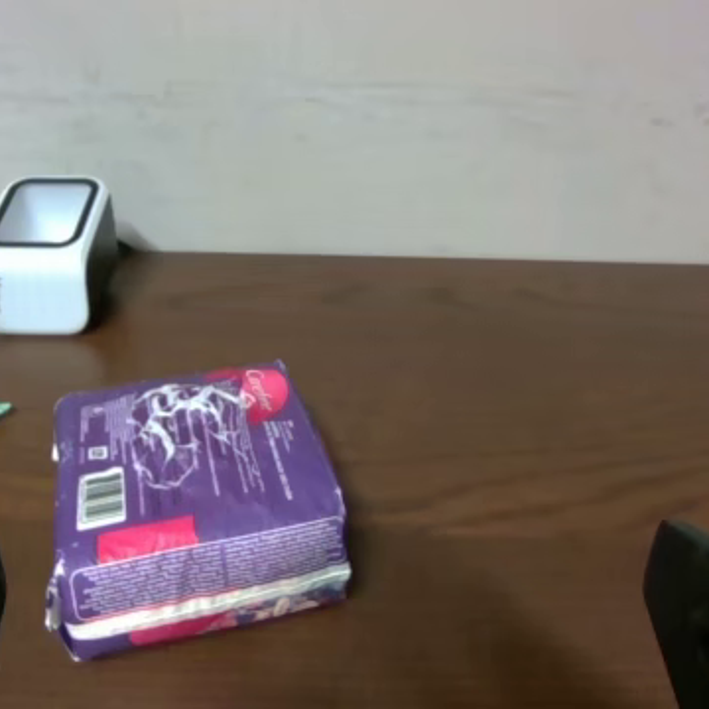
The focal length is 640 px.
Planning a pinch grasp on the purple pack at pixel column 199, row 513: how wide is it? 10.7 cm, roughly.
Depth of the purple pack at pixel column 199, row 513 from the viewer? Roughly 23.9 cm.
